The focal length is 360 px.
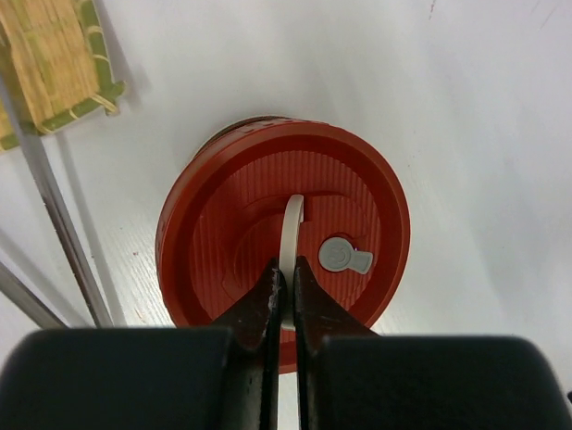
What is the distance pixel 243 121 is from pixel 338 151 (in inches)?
4.93

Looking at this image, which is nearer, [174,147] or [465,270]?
[174,147]

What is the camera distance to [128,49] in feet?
0.801

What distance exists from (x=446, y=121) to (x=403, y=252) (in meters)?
0.160

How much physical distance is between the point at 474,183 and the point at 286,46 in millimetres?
178

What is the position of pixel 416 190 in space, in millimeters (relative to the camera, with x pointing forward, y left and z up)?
(279, -101, 19)

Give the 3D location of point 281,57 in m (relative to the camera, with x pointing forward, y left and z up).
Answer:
(0.257, 0.003, 0.111)

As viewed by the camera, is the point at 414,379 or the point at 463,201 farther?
the point at 463,201

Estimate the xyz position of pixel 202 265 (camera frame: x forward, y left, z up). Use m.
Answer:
(0.156, 0.036, -0.022)

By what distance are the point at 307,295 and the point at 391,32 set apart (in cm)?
23.8

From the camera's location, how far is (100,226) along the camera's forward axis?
253 mm

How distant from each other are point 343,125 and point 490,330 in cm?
21.0

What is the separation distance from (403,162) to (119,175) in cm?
20.6

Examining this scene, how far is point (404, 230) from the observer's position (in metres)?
0.162

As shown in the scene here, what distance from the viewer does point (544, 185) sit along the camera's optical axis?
0.293 metres

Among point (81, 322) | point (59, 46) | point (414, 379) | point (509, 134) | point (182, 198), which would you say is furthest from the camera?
point (509, 134)

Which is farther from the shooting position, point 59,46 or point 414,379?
point 59,46

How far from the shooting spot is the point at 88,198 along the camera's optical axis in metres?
0.250

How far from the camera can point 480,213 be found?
28.8 cm

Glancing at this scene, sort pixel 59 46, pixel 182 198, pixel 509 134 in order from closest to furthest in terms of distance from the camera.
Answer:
1. pixel 182 198
2. pixel 59 46
3. pixel 509 134

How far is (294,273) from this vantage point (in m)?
0.123

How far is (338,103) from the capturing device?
26.5 cm

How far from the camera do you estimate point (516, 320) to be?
301 millimetres
